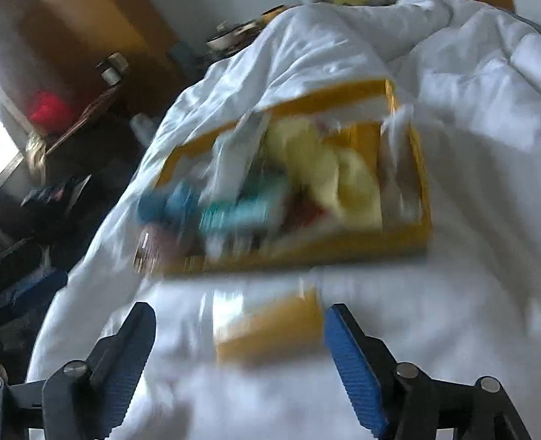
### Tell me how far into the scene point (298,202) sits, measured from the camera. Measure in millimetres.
243 millimetres

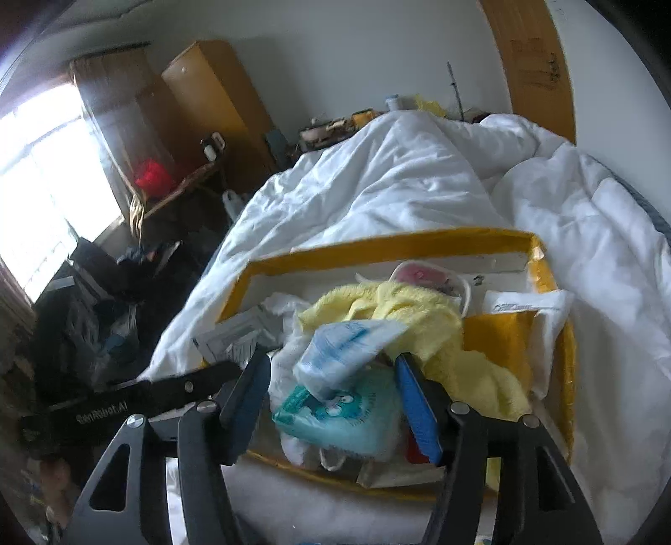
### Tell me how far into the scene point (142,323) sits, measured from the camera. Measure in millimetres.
1078 millimetres

